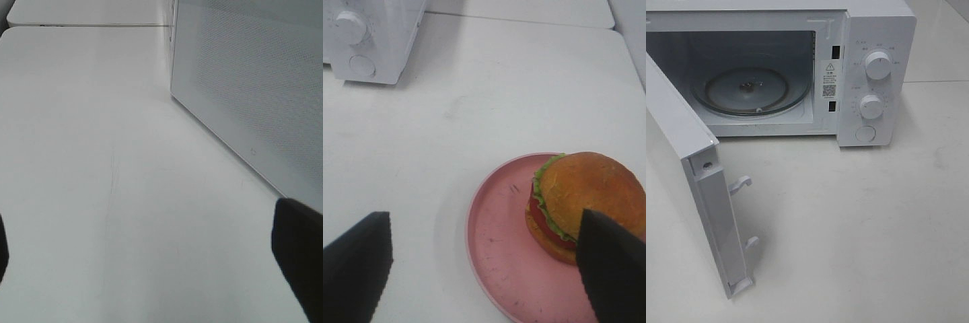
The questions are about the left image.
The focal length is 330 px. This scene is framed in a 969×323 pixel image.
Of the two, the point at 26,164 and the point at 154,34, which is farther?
the point at 154,34

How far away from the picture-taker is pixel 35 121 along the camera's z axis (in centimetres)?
50.6

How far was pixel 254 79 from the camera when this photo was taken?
0.38 m

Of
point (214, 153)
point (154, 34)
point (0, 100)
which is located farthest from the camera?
point (154, 34)

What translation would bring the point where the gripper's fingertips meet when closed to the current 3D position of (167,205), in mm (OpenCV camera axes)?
(15, 28, 294)

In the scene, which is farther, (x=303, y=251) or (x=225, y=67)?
(x=225, y=67)

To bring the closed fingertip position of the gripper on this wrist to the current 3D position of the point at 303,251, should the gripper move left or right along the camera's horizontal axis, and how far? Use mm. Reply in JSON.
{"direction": "right", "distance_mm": 51}

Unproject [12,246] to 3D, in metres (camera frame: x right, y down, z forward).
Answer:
(-0.169, 0.096, 0.374)

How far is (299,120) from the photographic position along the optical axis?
0.35m

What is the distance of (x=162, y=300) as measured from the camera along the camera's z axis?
344 millimetres

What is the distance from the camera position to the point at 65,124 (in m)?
0.50

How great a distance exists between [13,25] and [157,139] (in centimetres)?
46.9

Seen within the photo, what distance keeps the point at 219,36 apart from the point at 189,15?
0.06 meters

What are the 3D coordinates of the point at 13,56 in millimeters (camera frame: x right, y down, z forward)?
(-285, -202, 618)

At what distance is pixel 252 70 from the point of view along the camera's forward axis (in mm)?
375

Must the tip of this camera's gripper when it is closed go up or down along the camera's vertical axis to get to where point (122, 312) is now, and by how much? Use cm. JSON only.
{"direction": "down", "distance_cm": 12.2}

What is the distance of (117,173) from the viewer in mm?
445

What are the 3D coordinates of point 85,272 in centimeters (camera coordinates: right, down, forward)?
(-8.1, 11.9, 35.9)

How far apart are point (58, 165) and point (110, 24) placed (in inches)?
15.29

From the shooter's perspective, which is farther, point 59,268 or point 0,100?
point 0,100

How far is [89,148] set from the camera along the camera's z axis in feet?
1.55

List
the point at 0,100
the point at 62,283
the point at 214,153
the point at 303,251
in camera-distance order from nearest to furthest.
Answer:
the point at 303,251 < the point at 62,283 < the point at 214,153 < the point at 0,100

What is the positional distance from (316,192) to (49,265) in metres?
0.30

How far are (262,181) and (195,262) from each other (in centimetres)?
14.7

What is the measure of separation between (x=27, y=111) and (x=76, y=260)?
0.27 m

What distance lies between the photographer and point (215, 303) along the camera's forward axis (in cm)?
34.4

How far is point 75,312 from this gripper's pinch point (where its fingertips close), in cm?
25.6
